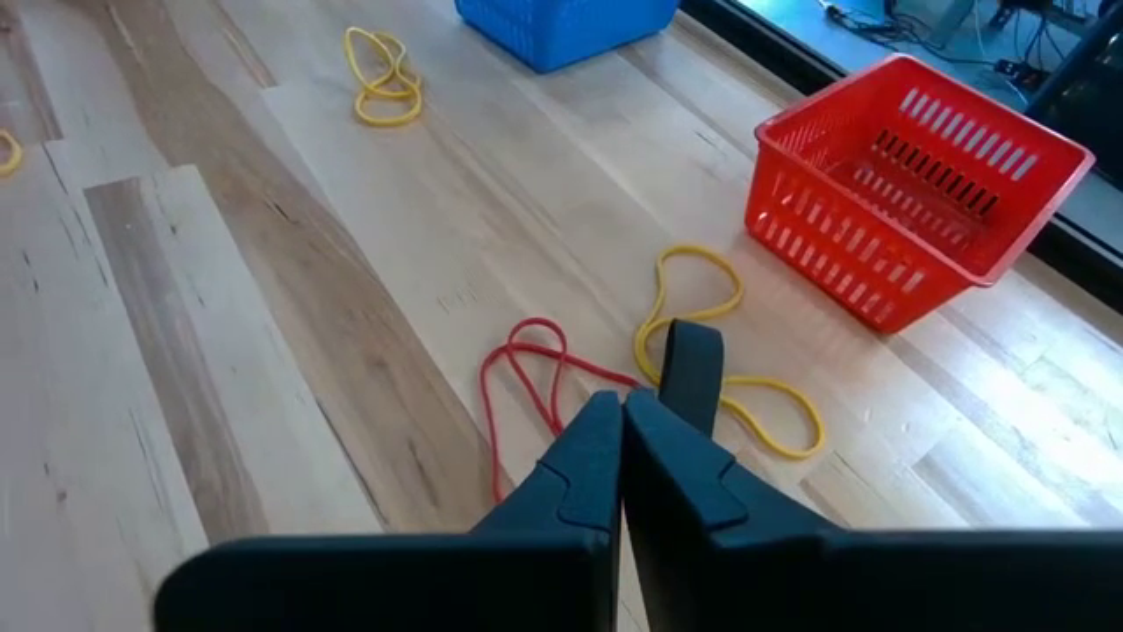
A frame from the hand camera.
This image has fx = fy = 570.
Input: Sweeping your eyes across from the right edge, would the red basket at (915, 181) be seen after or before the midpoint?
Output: before
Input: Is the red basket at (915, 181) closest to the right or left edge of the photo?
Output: right
